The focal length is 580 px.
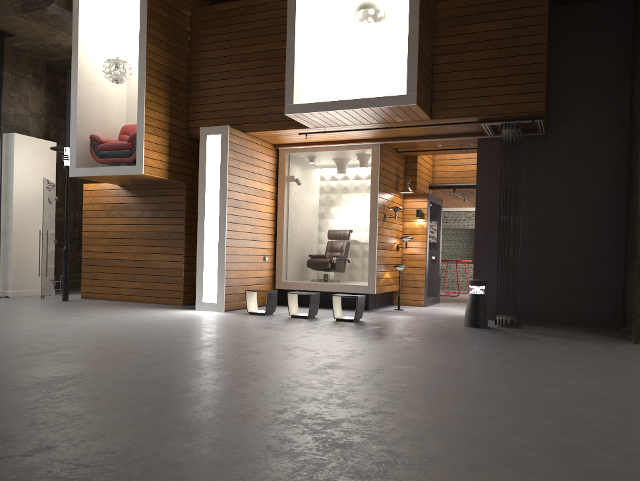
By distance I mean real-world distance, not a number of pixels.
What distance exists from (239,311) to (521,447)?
7181 mm

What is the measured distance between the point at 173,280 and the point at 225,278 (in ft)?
4.86

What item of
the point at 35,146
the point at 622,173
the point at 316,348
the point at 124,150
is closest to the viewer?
the point at 316,348

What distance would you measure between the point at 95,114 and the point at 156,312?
3894 mm

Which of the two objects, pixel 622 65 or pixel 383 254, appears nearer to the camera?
pixel 622 65

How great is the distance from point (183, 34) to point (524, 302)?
748 cm

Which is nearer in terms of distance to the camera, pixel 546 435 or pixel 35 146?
pixel 546 435

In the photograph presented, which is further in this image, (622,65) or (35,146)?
(35,146)

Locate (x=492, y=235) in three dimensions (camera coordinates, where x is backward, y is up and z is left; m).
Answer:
(-9.81, 0.09, -2.89)

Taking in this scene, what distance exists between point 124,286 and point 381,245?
16.2 feet

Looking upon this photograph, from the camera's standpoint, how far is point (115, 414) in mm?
3390

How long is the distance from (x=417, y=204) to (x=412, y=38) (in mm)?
4428

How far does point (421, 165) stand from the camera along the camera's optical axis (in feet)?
40.3

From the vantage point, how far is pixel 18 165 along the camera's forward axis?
37.8 ft

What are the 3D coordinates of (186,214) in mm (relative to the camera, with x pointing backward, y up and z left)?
(-10624, 465, 2420)

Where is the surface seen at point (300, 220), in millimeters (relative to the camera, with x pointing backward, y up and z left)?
(-11900, 413, 389)

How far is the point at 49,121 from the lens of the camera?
43.0 feet

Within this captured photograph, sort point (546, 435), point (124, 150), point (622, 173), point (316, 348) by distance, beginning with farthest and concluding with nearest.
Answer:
point (124, 150) > point (622, 173) > point (316, 348) > point (546, 435)

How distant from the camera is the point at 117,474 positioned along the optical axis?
8.10ft

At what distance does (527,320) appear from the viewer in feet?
31.3

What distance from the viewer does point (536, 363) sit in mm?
5514

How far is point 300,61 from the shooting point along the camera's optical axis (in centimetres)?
894

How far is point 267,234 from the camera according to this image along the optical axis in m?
11.0
